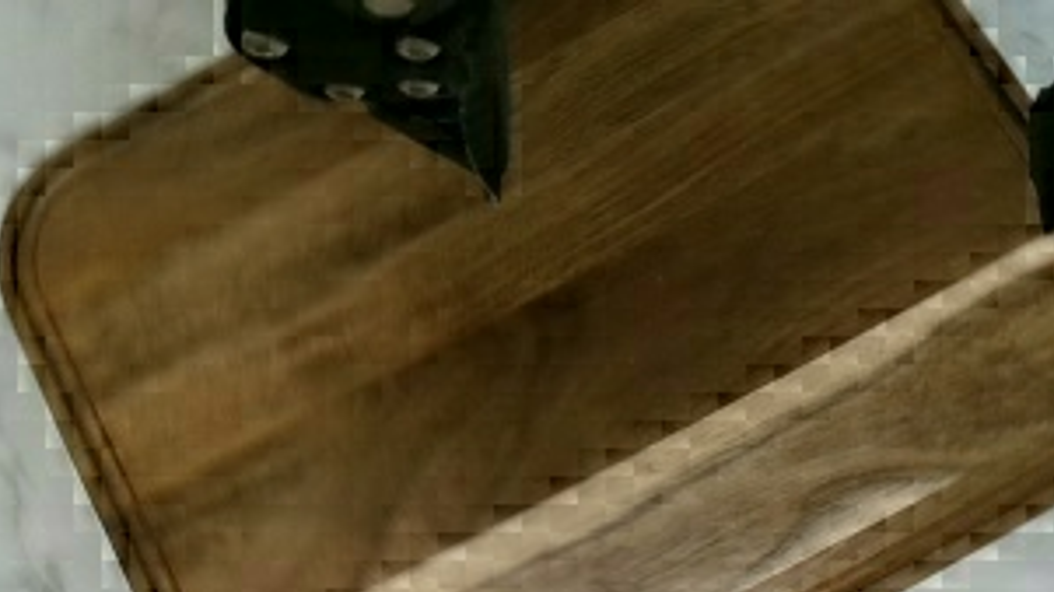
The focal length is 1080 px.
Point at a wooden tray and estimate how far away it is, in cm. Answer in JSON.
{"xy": [516, 453], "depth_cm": 41.1}
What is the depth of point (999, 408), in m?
0.41
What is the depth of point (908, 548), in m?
0.40
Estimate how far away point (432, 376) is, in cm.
41.8
